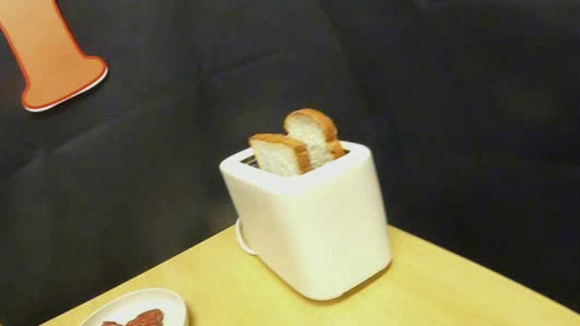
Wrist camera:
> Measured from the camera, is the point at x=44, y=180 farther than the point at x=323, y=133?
yes
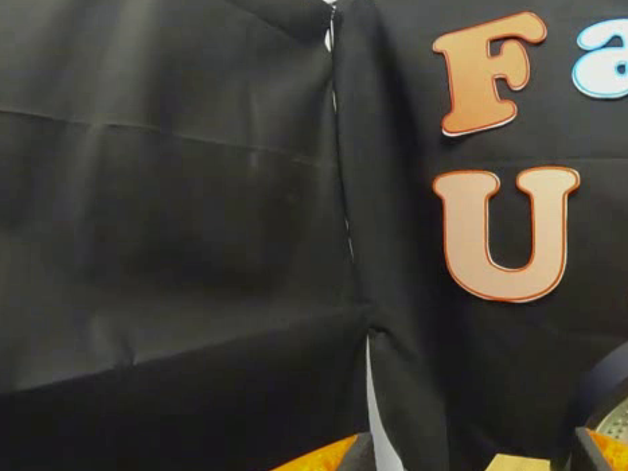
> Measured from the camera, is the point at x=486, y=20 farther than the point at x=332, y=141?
no
